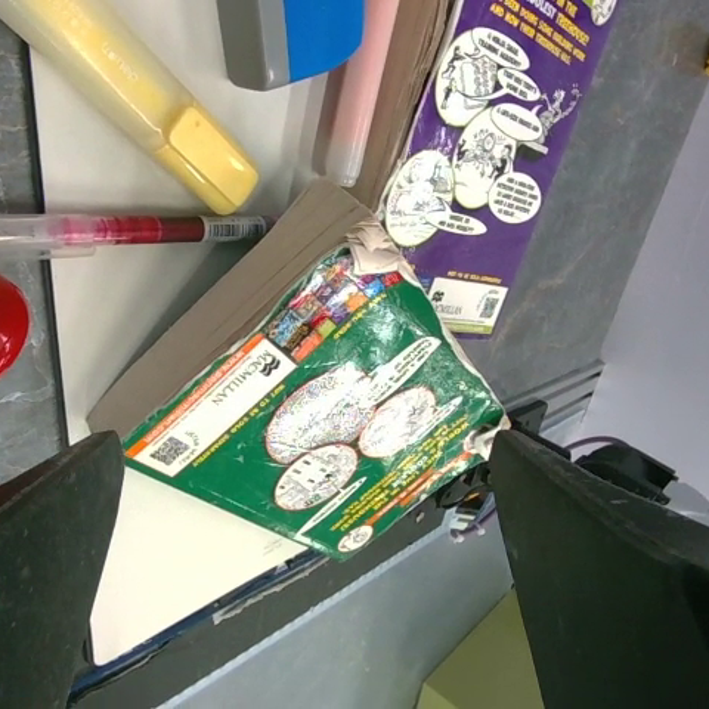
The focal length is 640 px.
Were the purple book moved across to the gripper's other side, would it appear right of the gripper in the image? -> no
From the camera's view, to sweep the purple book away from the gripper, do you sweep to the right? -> yes
